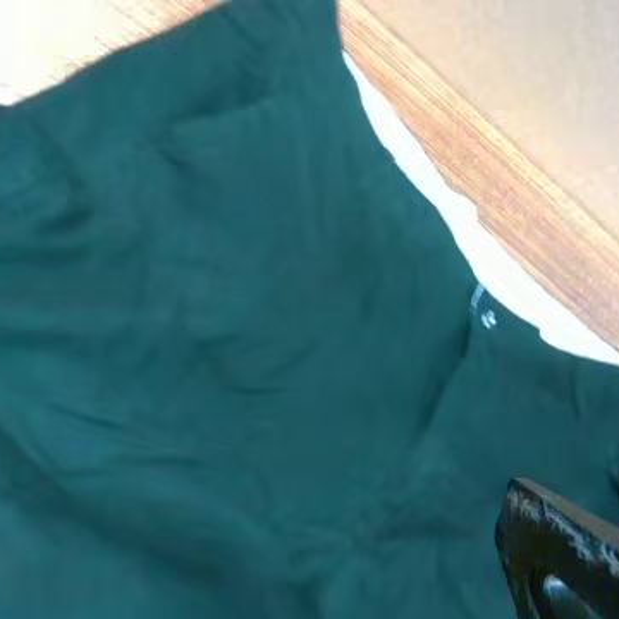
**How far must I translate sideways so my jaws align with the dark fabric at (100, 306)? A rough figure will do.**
Measured left/right from the fingertips, the dark fabric at (100, 306) sits 6 cm left.

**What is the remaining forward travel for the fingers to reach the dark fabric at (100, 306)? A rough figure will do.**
Looking down the gripper's axis, the fingertips are behind the dark fabric at (100, 306) by 17 cm.

